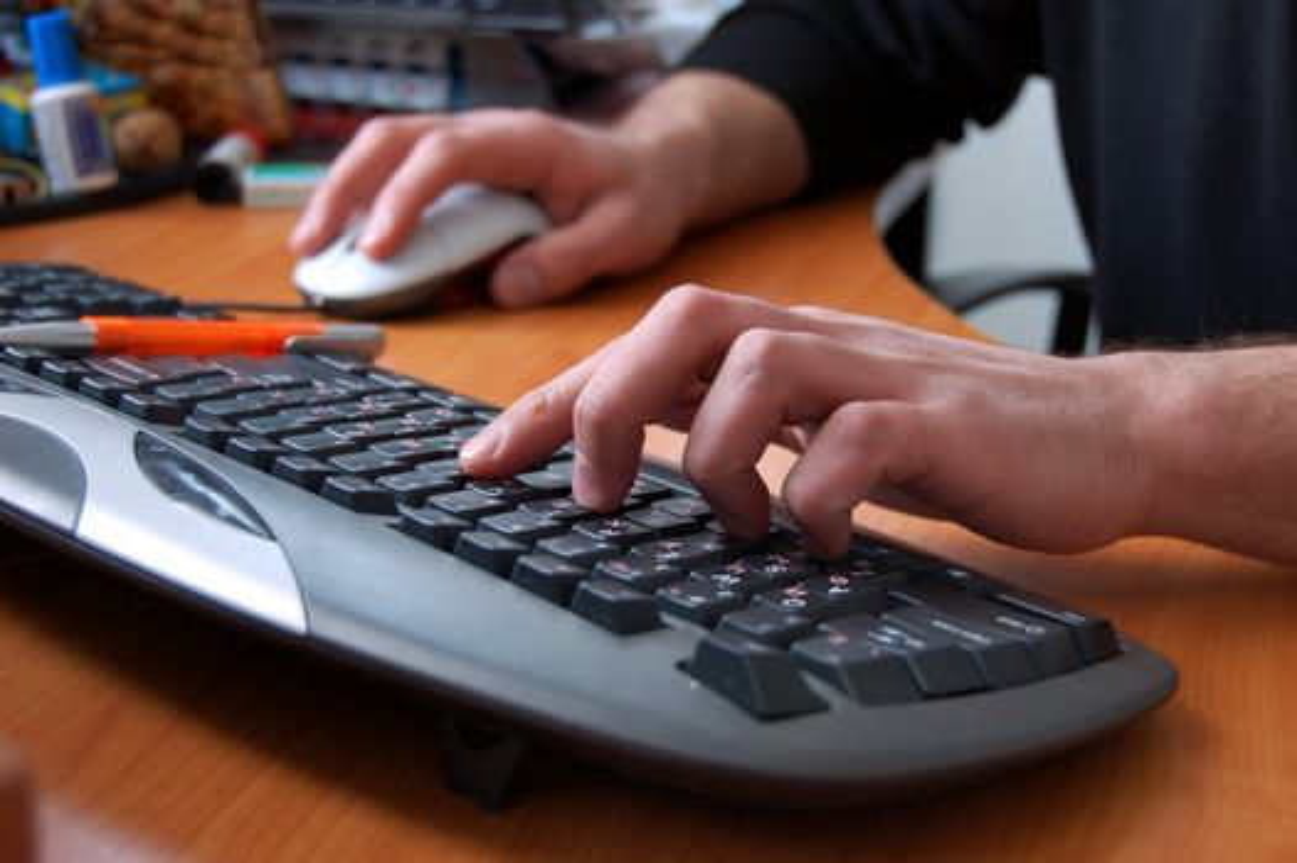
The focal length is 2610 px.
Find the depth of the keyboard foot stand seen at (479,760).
0.599m
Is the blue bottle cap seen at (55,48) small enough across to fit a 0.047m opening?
Yes
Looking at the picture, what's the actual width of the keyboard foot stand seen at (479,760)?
0.020m
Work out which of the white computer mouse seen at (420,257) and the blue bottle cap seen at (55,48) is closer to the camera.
The white computer mouse
